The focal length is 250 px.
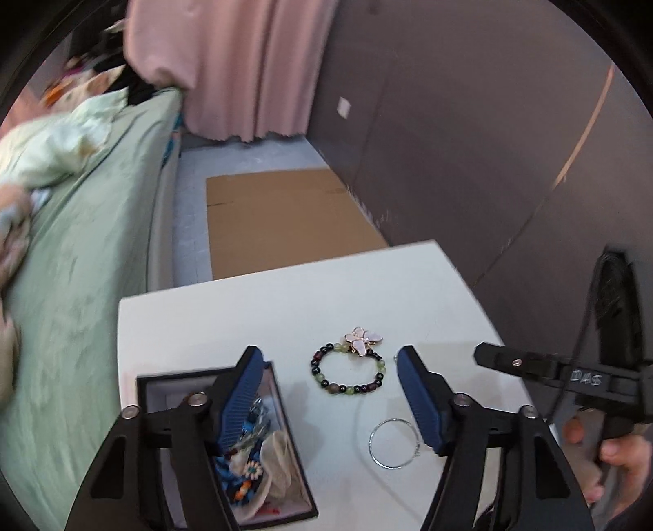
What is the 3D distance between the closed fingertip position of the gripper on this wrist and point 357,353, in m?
0.11

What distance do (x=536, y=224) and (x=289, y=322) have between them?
59.5 cm

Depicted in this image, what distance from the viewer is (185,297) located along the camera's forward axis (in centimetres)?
22.7

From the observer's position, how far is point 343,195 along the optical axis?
1146 millimetres

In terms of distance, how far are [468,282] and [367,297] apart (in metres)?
0.55

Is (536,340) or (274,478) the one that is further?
(536,340)

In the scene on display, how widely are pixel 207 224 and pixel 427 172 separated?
81.5cm

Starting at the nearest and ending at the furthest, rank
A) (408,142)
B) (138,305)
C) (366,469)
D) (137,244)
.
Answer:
(366,469) < (138,305) < (137,244) < (408,142)

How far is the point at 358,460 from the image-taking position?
0.572 ft

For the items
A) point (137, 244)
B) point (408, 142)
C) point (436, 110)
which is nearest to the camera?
point (137, 244)

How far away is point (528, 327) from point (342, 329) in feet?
1.88

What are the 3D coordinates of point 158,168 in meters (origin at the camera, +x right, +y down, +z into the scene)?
(-0.463, -0.315, 0.519)

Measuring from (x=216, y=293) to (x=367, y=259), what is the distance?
18.1 centimetres

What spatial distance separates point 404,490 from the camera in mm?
159

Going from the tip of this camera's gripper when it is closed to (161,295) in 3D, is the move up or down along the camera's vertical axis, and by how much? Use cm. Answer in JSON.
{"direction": "up", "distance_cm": 2.3}

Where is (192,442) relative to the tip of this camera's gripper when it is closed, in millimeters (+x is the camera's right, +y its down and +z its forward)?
(-39, 11, -76)

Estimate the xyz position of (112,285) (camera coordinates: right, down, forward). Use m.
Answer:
(-0.262, 0.002, 0.221)

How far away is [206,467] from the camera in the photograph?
0.05 meters

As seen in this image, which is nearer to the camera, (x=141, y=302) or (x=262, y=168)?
(x=141, y=302)

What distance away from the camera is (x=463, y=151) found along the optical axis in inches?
22.39

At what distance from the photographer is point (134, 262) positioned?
29.9 cm

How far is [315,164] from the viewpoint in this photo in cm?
128.3

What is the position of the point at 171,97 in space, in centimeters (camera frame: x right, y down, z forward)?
(-65.6, -77.9, 67.6)

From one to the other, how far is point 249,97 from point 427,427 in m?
1.46

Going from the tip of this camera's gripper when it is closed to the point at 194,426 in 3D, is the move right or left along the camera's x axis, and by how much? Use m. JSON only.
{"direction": "left", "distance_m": 0.042}

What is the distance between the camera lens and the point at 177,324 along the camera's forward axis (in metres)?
0.21

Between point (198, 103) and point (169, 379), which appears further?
point (198, 103)
